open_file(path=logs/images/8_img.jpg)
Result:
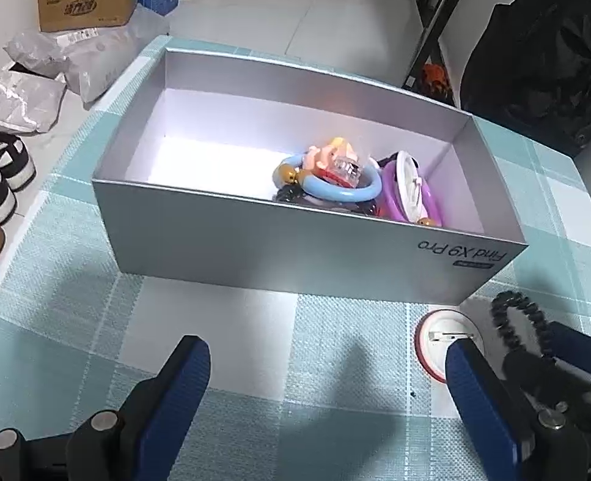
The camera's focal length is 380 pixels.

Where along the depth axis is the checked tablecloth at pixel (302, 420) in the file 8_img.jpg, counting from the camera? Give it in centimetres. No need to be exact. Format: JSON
{"answer_cm": 14}
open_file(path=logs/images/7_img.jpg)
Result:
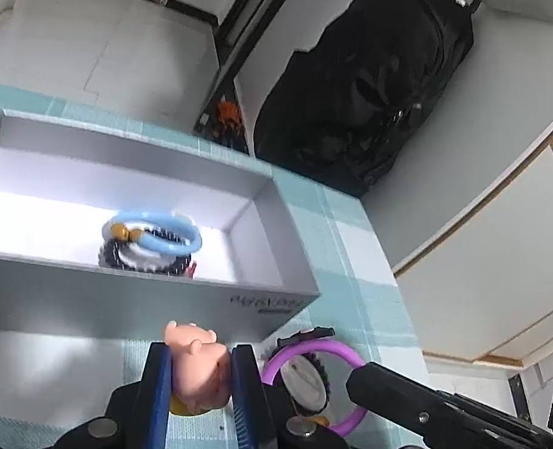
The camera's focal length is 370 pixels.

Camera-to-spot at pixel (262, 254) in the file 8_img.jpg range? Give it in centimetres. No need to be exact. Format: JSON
{"answer_cm": 15}
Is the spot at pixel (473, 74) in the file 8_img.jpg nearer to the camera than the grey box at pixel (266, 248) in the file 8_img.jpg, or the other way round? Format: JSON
{"answer": "grey box at pixel (266, 248) in the file 8_img.jpg"}
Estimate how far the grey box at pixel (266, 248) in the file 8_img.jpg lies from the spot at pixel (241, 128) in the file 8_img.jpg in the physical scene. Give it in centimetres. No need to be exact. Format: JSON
{"answer_cm": 10}
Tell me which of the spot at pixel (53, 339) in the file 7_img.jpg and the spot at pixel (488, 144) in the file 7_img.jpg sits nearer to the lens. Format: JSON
{"answer": "spot at pixel (53, 339) in the file 7_img.jpg"}
